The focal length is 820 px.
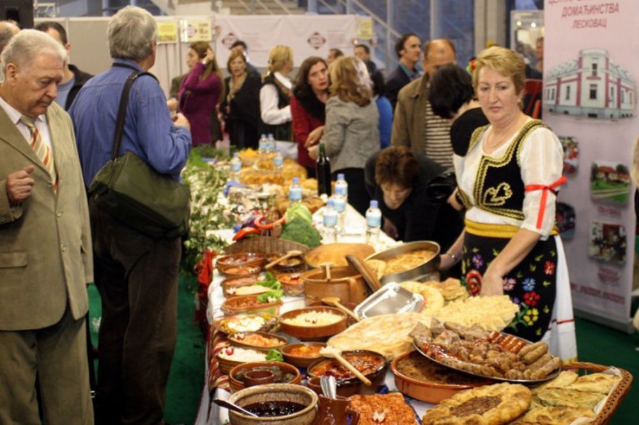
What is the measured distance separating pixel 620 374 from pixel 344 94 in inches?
145

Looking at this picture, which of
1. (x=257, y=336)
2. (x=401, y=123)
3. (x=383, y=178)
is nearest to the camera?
(x=257, y=336)

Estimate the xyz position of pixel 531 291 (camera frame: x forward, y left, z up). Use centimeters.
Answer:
(284, -74, -28)

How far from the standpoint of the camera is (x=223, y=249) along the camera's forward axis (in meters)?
3.62

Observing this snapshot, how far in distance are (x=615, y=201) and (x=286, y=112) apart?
3.08m

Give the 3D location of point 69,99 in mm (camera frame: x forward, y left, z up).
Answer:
(4098, 1248, 567)

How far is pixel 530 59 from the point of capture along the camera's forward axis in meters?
8.16

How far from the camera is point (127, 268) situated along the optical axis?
10.5ft

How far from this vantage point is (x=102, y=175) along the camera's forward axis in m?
3.00

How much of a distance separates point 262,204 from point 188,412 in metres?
1.10

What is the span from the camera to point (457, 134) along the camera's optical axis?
357 cm

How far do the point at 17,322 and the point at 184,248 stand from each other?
216cm

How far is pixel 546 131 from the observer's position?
271 cm

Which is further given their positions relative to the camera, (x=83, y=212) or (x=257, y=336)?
(x=83, y=212)

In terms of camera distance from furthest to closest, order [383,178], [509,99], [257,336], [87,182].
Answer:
[383,178]
[87,182]
[509,99]
[257,336]

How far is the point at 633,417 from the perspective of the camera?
371cm

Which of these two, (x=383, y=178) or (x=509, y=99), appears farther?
(x=383, y=178)

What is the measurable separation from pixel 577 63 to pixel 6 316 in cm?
375

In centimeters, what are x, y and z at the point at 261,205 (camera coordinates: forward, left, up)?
(424, 30, 4)

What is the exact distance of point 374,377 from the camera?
6.27 ft

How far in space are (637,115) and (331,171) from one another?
6.44 feet

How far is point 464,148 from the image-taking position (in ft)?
11.3

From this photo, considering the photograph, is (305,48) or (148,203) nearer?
(148,203)
